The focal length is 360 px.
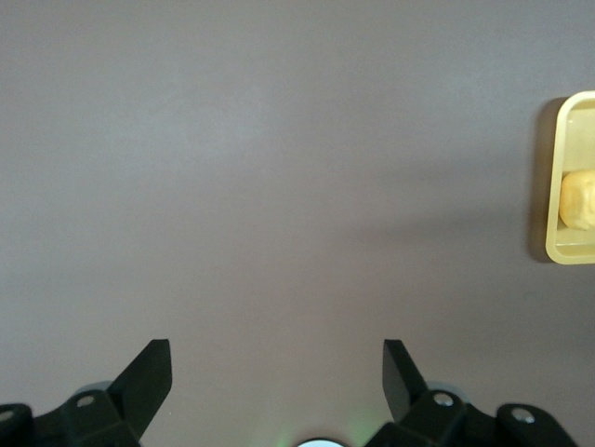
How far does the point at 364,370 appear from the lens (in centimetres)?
66.6

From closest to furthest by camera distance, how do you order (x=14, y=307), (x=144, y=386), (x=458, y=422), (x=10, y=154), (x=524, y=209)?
1. (x=458, y=422)
2. (x=144, y=386)
3. (x=524, y=209)
4. (x=10, y=154)
5. (x=14, y=307)

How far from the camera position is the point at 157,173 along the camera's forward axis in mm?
610

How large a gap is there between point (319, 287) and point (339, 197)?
6.37 inches

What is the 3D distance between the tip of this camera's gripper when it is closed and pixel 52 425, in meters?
0.087

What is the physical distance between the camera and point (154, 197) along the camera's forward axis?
62.0cm

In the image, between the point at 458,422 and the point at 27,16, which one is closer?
the point at 458,422

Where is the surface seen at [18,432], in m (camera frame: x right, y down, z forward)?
(-0.075, 0.054, 0.096)

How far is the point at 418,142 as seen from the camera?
1.863 ft

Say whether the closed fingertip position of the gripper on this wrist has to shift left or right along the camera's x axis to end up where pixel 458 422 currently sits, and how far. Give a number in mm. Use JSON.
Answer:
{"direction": "right", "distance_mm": 53}

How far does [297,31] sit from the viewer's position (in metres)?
0.545

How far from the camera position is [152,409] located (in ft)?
0.438

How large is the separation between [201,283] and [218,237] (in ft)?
0.306

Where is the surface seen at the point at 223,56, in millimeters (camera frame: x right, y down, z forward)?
(-120, -267, 561)

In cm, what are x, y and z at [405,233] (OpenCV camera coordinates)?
(17.6, 1.0, 60.2)

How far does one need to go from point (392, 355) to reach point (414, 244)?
0.498 m

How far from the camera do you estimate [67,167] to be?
0.618m

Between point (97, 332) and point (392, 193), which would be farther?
point (97, 332)

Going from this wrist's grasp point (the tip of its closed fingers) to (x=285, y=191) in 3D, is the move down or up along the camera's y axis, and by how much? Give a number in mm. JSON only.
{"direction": "up", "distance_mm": 122}

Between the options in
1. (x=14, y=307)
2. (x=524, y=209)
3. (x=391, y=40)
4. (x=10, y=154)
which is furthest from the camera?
(x=14, y=307)

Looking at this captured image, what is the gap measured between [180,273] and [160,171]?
0.182 meters

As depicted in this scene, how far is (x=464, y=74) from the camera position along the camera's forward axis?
0.542 m

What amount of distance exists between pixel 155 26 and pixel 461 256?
61.7cm

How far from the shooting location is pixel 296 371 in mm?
677

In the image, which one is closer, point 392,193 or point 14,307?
point 392,193

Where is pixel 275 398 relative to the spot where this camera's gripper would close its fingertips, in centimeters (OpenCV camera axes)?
(-3.7, 26.7, 52.9)

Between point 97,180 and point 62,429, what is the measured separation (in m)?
0.613
